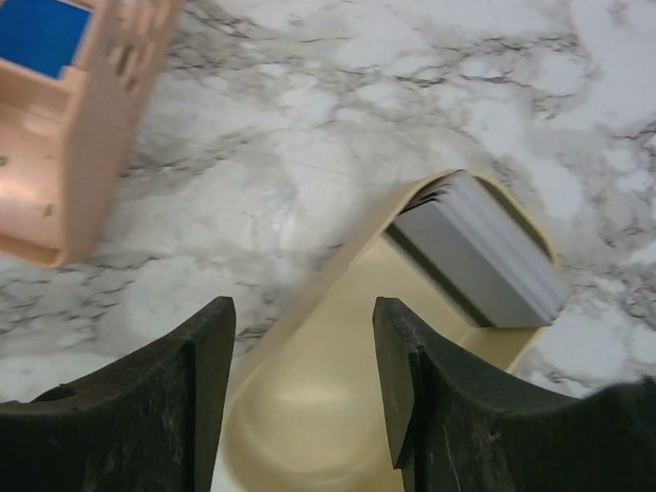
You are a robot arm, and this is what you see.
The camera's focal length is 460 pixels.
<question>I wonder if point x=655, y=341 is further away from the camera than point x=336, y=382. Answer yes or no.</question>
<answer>yes</answer>
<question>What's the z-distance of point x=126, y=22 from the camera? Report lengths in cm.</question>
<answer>roughly 16.3cm</answer>
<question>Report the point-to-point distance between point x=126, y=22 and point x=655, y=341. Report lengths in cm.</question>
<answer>roughly 35.6cm</answer>
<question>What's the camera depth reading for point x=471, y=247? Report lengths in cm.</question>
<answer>roughly 21.3cm</answer>
